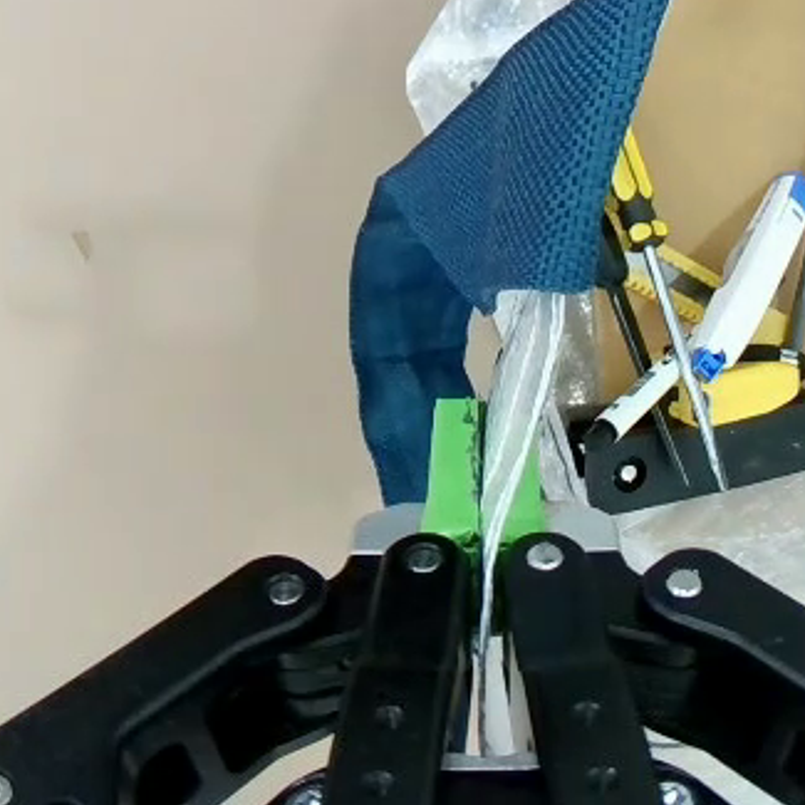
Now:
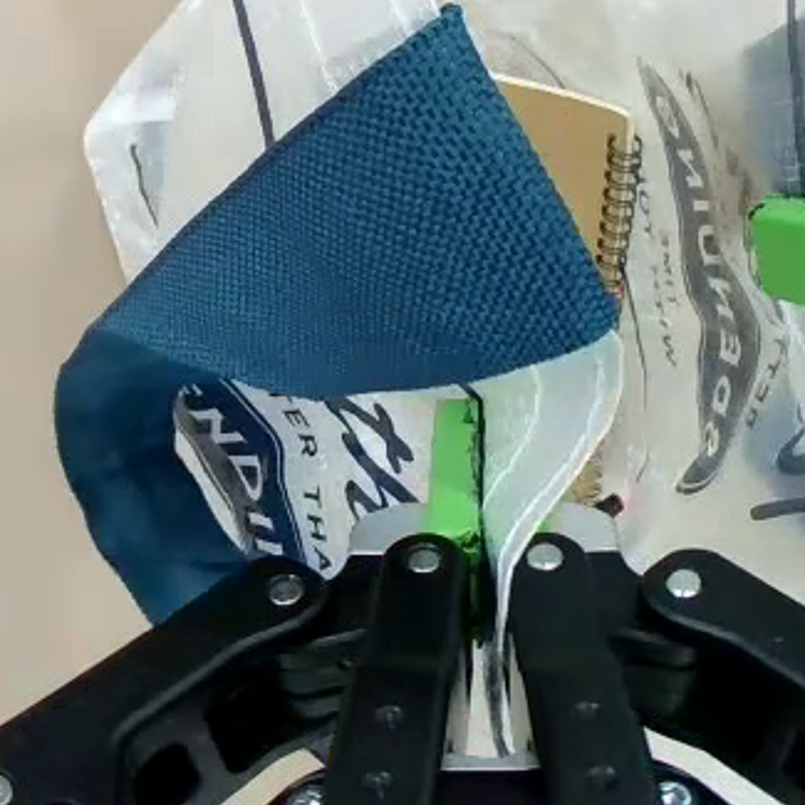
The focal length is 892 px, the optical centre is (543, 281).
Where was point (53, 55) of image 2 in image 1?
out of view
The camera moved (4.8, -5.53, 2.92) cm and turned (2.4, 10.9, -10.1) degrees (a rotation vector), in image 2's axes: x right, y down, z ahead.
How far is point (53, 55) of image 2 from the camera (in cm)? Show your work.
In image 1: out of view, so can't triangulate
Estimated depth ≈ 32.5 cm
